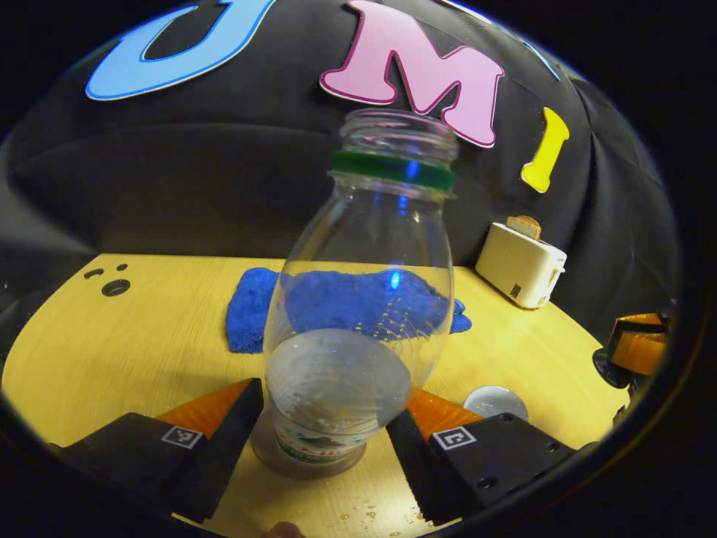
In this picture, how far from the camera is point (222, 152)? Give it in centimeters. A rough figure will do. Tell me briefly. Point (222, 152) sits about 26 cm away.
How far are point (470, 290) and point (222, 152) from each other? Give it in centimeters. A rough figure will do. Tell me briefly. Around 54 cm.
I'd like to know which is nearer the camera: point (470, 290) or point (243, 155). Tell me briefly. Point (243, 155) is closest.
How far off is point (437, 378) from point (186, 356)? Give it in centimeters. A rough figure will do. Tell me briefly. Around 28 cm, point to point.
Is the separation between point (437, 378) and the camera under 10 cm? no
